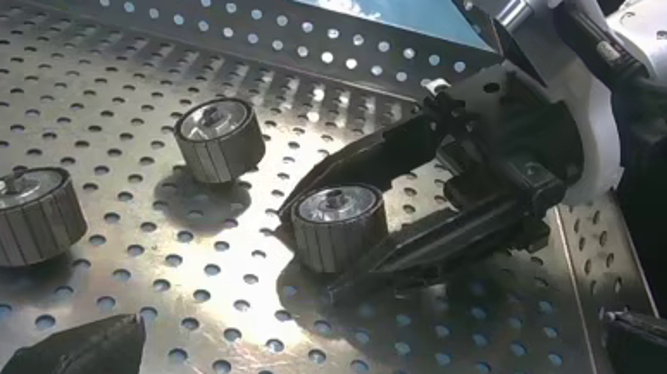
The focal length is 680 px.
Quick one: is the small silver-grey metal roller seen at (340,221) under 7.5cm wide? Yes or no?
Yes.

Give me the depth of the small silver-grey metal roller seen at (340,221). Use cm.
25.5cm.

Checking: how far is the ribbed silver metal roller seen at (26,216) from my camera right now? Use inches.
8.9in.

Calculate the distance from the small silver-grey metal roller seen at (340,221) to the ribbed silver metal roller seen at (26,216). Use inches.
4.4in.

